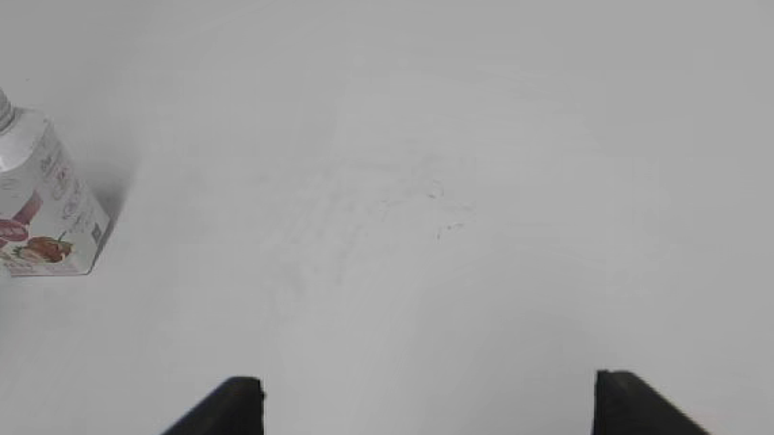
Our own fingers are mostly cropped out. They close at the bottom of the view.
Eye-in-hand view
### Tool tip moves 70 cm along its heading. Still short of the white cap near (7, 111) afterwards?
nope

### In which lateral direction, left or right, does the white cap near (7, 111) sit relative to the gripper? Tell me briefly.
Left, that's it.

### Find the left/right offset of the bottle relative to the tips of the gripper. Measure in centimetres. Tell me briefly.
Roughly 22.7 cm left.

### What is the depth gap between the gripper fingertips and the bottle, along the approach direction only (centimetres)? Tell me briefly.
29.8 cm along the approach axis.

